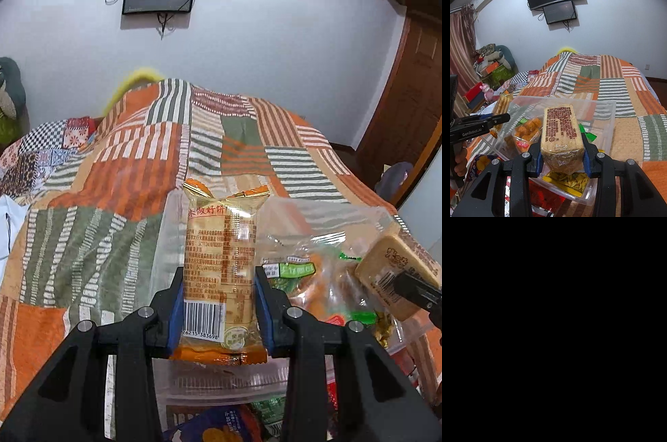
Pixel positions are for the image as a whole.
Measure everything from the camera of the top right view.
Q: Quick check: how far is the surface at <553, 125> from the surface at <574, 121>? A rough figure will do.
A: 2 cm
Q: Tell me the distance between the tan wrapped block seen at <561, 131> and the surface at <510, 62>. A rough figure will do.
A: 172 cm
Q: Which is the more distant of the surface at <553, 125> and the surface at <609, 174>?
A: the surface at <553, 125>
